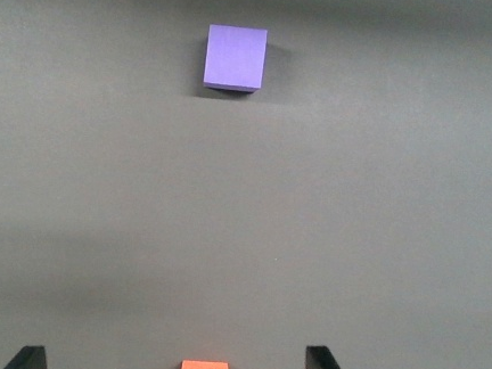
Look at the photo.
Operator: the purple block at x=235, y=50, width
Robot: Just about 2.4 in.
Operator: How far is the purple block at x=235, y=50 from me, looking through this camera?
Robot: Around 18.2 in.
